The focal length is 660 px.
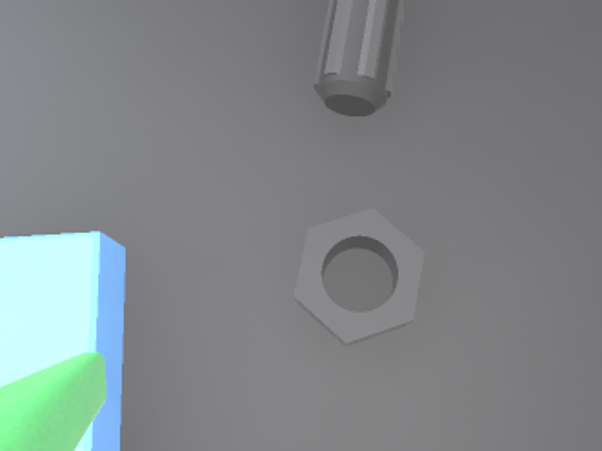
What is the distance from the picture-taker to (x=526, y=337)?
186 millimetres

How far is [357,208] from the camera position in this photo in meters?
0.197

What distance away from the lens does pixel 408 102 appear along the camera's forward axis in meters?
0.204

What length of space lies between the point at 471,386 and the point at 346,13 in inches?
4.43

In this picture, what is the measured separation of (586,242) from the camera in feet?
0.626

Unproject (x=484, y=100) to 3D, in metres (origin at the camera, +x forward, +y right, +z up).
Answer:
(0.203, 0.058, 0.040)

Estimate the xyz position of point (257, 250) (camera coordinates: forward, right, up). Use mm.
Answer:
(196, -13, -7)

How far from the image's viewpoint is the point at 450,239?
0.193 metres

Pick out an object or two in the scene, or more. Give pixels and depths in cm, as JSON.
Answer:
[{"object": "block", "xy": [44, 326], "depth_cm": 16.9}]

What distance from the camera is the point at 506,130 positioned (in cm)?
20.0

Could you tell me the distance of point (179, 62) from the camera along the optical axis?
8.32 inches

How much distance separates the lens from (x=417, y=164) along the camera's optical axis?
0.199 meters
